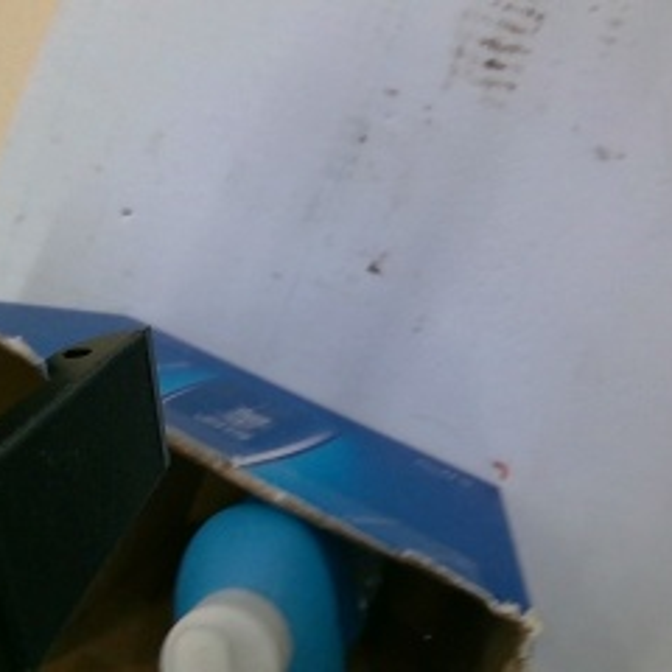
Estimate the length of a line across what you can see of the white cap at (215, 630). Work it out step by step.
True span ≈ 3.0 cm
Opposite edges: (172, 630), (287, 630)
Span in the image = 287 - 172 = 115 px
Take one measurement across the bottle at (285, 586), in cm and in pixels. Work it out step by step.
True span ≈ 5.4 cm
Opposite edges: (177, 586), (351, 586)
Span in the image = 351 - 177 = 174 px
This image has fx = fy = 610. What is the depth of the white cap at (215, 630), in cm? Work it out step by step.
Depth = focal length * true span / span in the image = 610 * 3.0 / 115 = 15.9 cm
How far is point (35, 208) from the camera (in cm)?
37.0
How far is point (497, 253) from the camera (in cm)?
34.8
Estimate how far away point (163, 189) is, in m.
0.363
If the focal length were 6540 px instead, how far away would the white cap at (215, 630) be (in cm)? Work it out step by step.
Depth = focal length * true span / span in the image = 6540 * 3.0 / 115 = 170.6 cm
